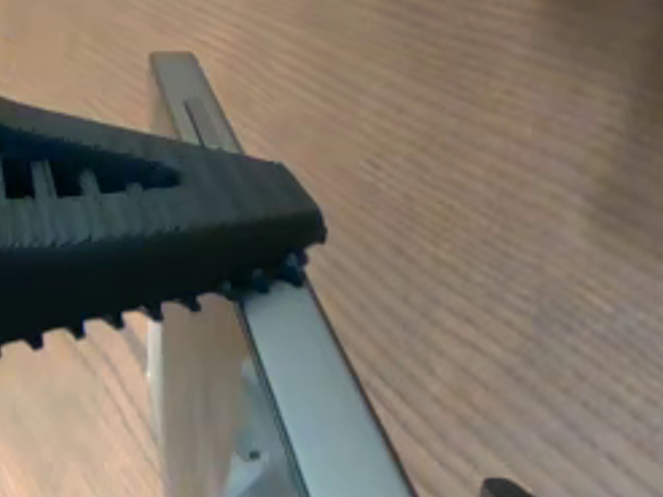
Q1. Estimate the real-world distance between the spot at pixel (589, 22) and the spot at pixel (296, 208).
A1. 6.8 inches

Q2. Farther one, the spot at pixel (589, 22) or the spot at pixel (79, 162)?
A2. the spot at pixel (589, 22)

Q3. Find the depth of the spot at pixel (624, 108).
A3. 9.2 inches

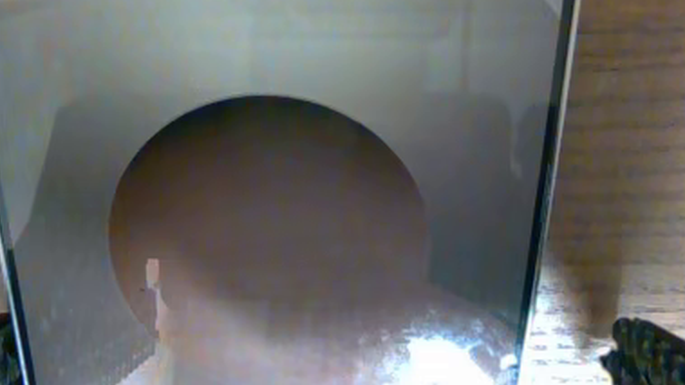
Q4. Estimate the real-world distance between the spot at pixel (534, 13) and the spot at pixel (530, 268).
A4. 1.6 inches

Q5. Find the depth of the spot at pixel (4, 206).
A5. 3.4 inches

